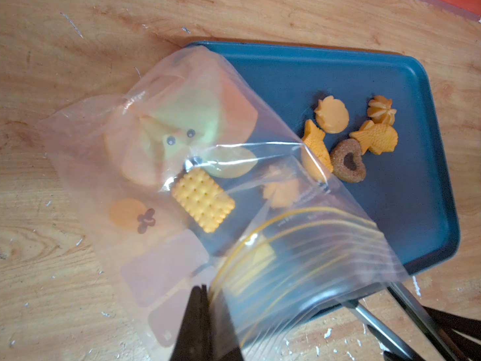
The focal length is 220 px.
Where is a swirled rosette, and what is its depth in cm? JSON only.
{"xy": [381, 110], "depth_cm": 28.1}
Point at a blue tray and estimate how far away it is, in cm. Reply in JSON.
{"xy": [423, 200], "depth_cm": 30.8}
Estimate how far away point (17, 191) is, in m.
0.17
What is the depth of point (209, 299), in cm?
8.4
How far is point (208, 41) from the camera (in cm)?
21.8
